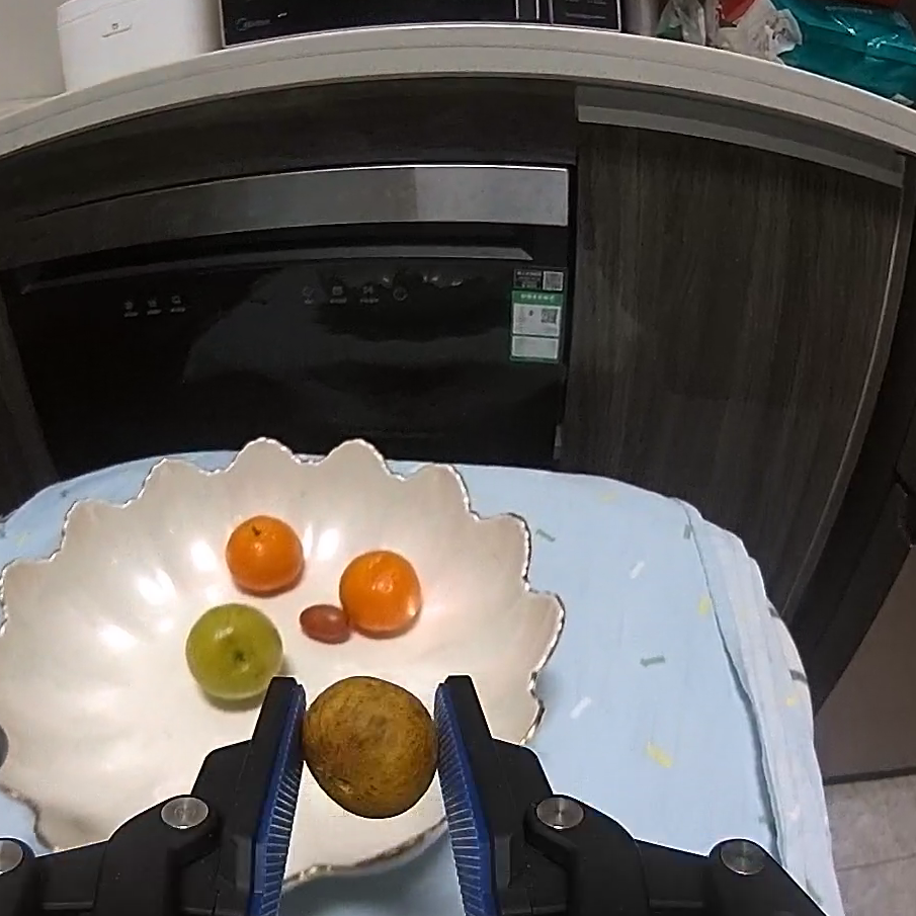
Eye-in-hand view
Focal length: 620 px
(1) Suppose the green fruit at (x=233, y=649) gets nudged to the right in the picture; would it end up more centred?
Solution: Yes.
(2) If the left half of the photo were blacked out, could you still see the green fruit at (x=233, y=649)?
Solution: No.
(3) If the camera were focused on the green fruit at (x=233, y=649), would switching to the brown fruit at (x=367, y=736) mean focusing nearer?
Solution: Yes.
